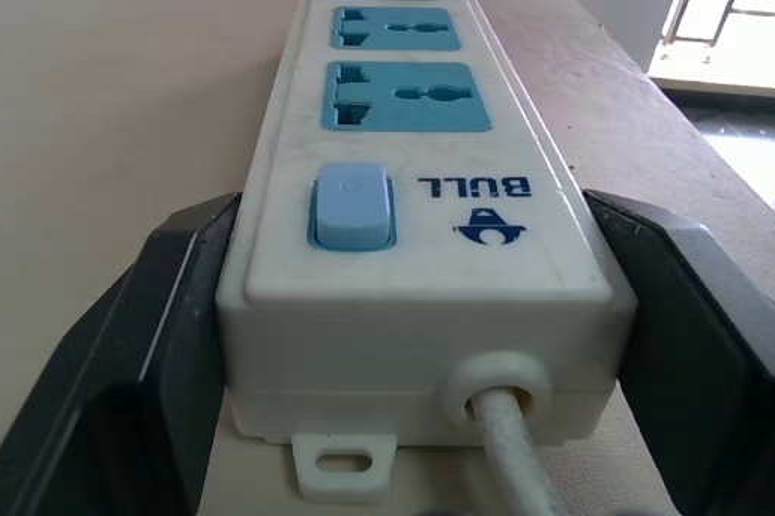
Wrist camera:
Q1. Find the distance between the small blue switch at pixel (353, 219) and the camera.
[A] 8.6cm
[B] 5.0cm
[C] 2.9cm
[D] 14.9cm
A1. A

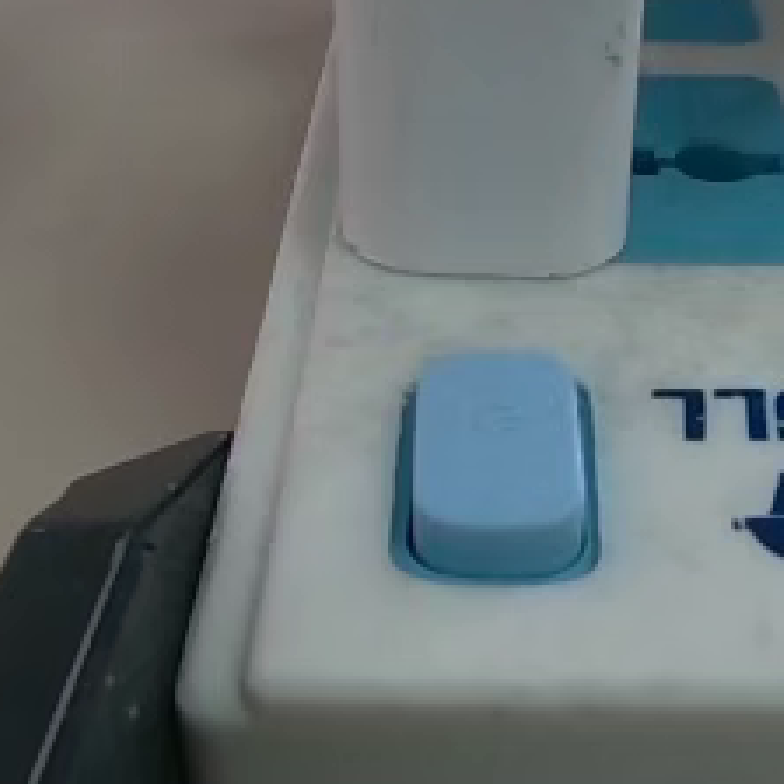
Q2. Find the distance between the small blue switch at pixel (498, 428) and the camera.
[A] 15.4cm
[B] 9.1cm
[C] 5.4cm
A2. B

